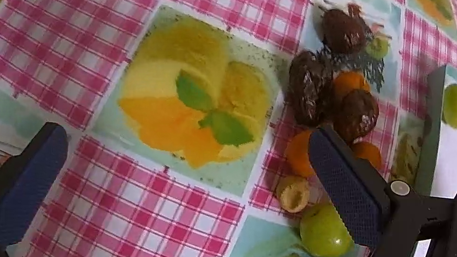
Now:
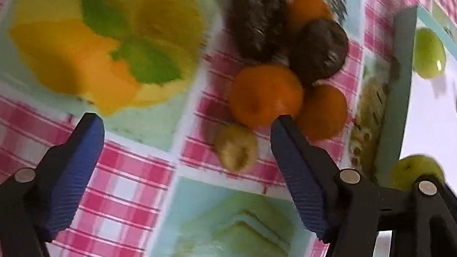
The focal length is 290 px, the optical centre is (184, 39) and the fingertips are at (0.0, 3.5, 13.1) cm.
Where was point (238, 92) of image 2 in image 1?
[295, 149]
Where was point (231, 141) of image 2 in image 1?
[289, 187]
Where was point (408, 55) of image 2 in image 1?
[437, 111]
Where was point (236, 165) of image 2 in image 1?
[291, 205]
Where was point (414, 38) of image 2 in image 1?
[443, 96]
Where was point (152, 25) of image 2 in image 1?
[230, 101]
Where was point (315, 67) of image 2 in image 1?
[353, 128]
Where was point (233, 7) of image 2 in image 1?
[291, 85]
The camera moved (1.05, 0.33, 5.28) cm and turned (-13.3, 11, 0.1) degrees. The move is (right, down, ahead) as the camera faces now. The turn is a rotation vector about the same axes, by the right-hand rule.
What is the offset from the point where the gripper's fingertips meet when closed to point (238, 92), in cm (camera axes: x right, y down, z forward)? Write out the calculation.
Same point in image 1: (295, 149)
Lens distortion: too large to triangulate
Depth by eye ~ 14.2 cm
Right of the camera = (x - centre x) * depth / focal length = (238 - 184) * 14.2 / 290 = 2.6 cm
Down from the camera = (y - centre y) * depth / focal length = (92 - 39) * 14.2 / 290 = 2.6 cm
Offset = (right, down, depth) - fingertips = (2.6, 2.6, 14.2) - (0.0, 3.5, 13.1) = (2.6, -0.9, 1.1) cm
Would the fingertips close on that exact spot? maybe
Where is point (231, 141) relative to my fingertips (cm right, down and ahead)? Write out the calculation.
Same point in image 1: (289, 187)
Lens distortion: too large to triangulate
Depth by eye ~ 14.1 cm
Right of the camera ~ 2.4 cm
Down from the camera ~ 5.2 cm
Offset = (right, down, depth) - fingertips = (2.4, 5.2, 14.1) - (0.0, 3.5, 13.1) = (2.4, 1.7, 1.0) cm
Would the fingertips close on that exact spot? no
